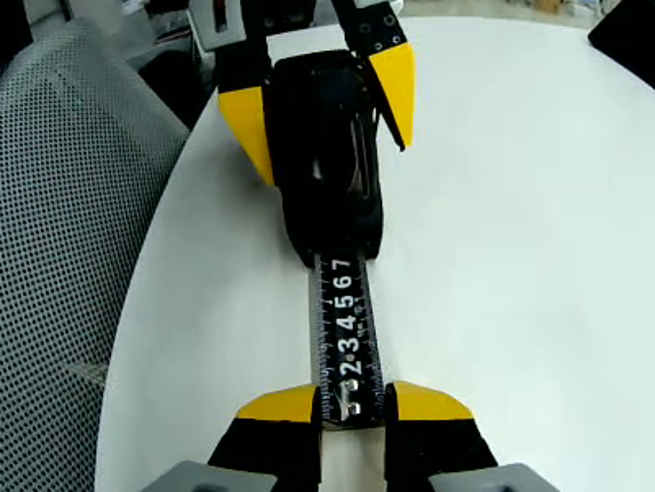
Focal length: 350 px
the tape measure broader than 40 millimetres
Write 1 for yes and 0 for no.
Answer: 0
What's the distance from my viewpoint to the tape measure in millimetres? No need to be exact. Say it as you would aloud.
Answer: one hundred twenty-nine millimetres
